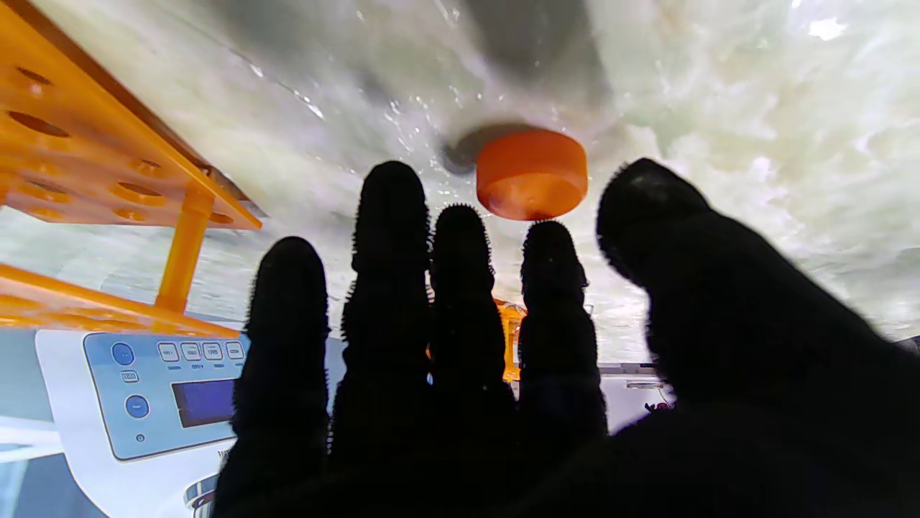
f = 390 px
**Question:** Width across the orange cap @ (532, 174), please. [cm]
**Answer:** 3.2 centimeters.

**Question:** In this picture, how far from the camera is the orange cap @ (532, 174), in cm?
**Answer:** 10.9 centimeters.

